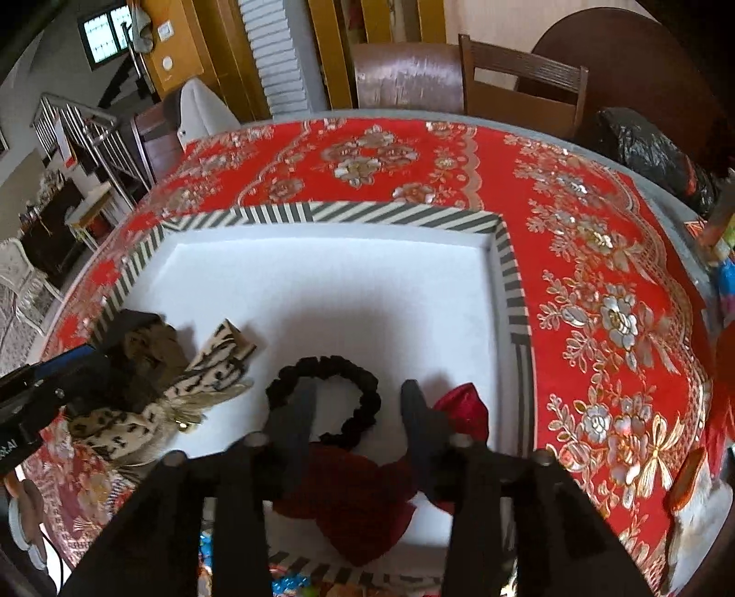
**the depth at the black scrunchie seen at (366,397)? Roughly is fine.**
15 cm

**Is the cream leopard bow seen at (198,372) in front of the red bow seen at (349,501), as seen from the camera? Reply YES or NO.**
NO

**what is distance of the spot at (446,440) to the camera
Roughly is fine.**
8 cm

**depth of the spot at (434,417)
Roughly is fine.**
9 cm

